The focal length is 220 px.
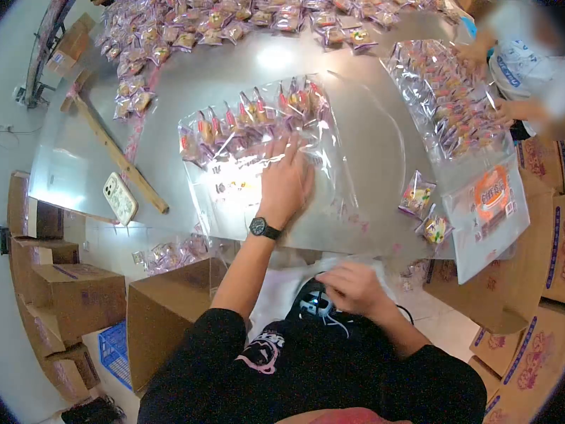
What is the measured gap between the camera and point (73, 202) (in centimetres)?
118.0

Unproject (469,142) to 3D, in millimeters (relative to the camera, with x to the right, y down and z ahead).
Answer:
(441, -161, 346)

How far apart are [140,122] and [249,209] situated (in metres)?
0.44

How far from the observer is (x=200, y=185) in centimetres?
47.2

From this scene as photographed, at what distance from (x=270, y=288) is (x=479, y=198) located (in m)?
0.58

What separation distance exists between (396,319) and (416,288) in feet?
2.78

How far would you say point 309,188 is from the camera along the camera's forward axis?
43.7cm

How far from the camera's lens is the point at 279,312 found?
18.59 inches

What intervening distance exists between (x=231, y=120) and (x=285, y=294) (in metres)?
0.40

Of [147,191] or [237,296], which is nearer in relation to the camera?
[237,296]

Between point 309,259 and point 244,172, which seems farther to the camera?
point 309,259

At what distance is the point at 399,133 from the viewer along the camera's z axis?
428 mm

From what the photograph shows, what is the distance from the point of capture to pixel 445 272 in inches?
31.13

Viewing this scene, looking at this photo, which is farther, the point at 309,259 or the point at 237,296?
the point at 309,259

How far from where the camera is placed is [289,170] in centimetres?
38.0

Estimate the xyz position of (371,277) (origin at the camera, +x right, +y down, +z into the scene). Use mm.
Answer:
(147, 107, 325)

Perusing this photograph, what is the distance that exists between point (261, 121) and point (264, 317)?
1.442 ft

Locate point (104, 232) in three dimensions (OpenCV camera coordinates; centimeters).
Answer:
(-130.9, 15.7, 120.2)

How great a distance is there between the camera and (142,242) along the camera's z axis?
1.16m

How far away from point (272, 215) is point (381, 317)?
0.26 meters

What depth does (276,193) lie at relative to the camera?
380mm
